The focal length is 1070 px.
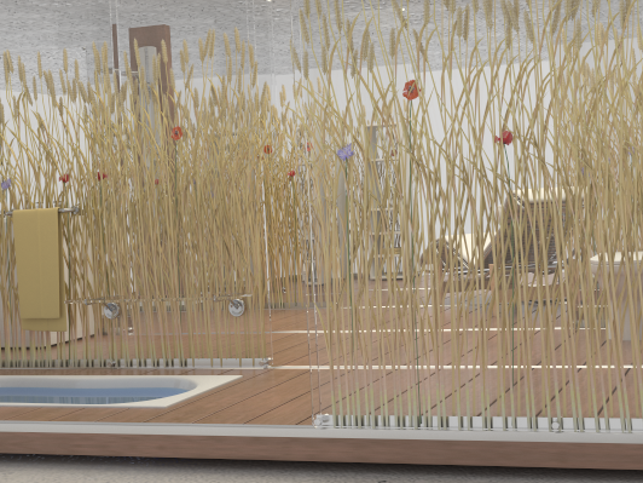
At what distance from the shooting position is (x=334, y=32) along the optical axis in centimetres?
386

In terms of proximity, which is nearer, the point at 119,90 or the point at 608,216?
the point at 608,216

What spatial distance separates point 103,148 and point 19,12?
900 millimetres

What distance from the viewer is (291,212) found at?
8.10 meters

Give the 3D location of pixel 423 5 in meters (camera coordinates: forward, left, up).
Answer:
(3.72, -0.36, 0.83)

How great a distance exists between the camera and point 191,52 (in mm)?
5510

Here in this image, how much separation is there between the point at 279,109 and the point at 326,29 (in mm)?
4233

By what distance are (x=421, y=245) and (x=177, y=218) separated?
2.13m

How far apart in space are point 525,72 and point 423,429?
4.27ft

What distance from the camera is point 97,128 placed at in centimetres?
576

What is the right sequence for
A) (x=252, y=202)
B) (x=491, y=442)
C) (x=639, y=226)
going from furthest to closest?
(x=252, y=202)
(x=491, y=442)
(x=639, y=226)

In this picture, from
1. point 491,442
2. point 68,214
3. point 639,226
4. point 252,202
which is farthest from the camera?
point 68,214

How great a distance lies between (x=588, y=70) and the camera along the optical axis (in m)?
3.51

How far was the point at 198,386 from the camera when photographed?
5.06 m

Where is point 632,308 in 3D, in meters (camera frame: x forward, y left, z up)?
(3.50, -1.03, -0.22)

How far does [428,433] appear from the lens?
151 inches

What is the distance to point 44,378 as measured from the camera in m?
5.66

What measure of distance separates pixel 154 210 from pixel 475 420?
249 centimetres

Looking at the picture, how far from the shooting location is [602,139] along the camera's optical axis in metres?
3.50

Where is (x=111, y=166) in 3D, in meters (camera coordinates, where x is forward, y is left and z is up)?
(5.74, 1.09, 0.40)

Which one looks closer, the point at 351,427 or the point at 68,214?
the point at 351,427

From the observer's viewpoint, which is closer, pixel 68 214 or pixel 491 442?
pixel 491 442

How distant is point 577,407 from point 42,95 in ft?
11.6
